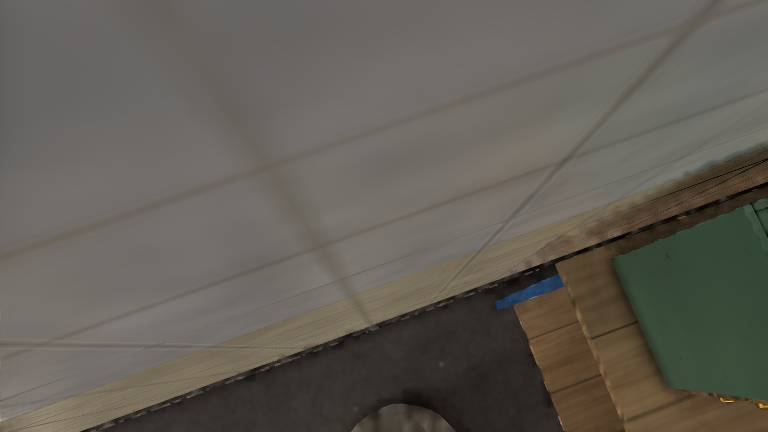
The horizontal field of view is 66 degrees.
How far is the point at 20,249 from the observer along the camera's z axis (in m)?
0.23

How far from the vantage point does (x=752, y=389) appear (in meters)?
0.85

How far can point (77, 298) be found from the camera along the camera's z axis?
333mm

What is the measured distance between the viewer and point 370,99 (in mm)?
214

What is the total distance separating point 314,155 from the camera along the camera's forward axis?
0.815 ft

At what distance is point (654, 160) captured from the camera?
60.4 centimetres

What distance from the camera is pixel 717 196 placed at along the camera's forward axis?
5.722 ft

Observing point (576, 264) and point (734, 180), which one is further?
point (734, 180)

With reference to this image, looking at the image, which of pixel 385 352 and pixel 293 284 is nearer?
pixel 293 284

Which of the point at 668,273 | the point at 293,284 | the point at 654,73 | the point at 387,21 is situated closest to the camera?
the point at 387,21

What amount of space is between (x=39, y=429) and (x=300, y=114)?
1.23 meters

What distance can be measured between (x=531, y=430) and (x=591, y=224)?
106.9cm

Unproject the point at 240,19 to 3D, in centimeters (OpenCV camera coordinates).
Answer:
(-3.4, -4.7, 14.3)

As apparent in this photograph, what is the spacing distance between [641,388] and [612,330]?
0.12 m

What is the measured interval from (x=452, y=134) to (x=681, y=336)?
0.89 m

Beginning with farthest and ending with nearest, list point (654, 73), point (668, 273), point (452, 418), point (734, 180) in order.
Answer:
point (452, 418) > point (734, 180) > point (668, 273) > point (654, 73)

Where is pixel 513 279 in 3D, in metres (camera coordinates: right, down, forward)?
(0.439, 0.215, 2.018)

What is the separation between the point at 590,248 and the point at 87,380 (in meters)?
1.58

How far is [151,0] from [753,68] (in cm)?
37.9

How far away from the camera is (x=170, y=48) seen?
144 mm

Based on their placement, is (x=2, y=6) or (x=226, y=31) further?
(x=226, y=31)

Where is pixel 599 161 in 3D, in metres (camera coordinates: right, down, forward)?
(0.181, -0.046, 0.499)

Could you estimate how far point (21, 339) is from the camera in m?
0.38
